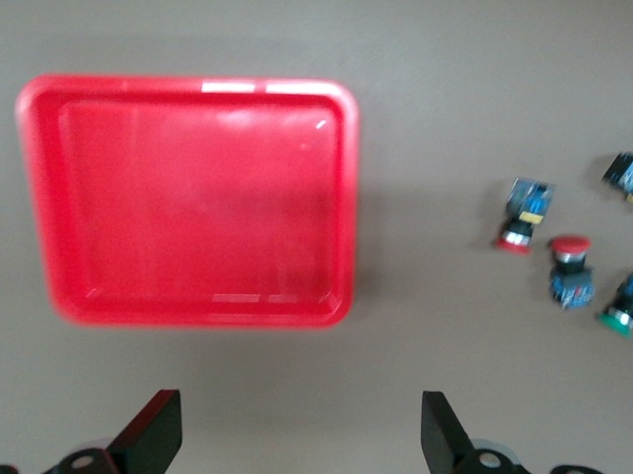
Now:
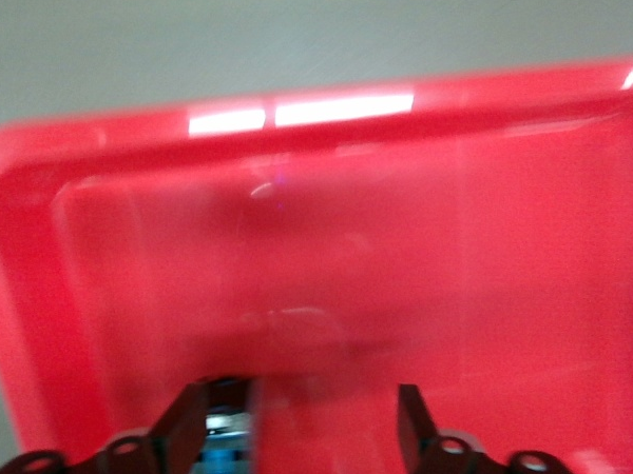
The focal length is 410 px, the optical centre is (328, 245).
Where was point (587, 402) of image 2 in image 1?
[315, 256]
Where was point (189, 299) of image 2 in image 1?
[118, 167]
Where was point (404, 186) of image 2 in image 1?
[221, 128]
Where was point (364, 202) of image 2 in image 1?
[201, 133]
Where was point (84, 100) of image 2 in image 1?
[80, 70]
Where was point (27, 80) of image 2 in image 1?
[57, 58]
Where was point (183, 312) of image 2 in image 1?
[115, 173]
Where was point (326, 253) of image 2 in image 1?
[183, 155]
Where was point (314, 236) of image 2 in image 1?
[177, 146]
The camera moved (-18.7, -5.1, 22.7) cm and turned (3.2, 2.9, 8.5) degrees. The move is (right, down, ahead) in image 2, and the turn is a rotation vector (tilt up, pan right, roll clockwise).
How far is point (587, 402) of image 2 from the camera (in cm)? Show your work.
Match in image 1: (315, 256)
Lens distortion: small
Corrected for the turn = (315, 256) rotated by (-3.2, -2.9, -8.5) degrees = (298, 282)
Disparity in x = 298 - 587 = -289 px
Pixels from centre = 298 - 328 = -30 px
Depth = (focal length × move right - pixels from centre × move ahead) / disparity = (410 × (-18.7) - (-30) × 22.7) / (-289) = (-7667 - (-681)) / (-289) = -6986 / (-289) = 24.2 cm
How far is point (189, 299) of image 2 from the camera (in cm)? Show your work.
Match in image 1: (118, 167)
Lens distortion: small
Corrected for the turn = (118, 167) rotated by (-3.2, -2.9, -8.5) degrees = (85, 223)
Disparity in x = 85 - 189 = -104 px
Pixels from centre = 85 - 328 = -243 px
Depth = (focal length × move right - pixels from centre × move ahead) / disparity = (410 × (-18.7) - (-243) × 22.7) / (-104) = (-7667 - (-5516.1)) / (-104) = -2150.9 / (-104) = 20.7 cm
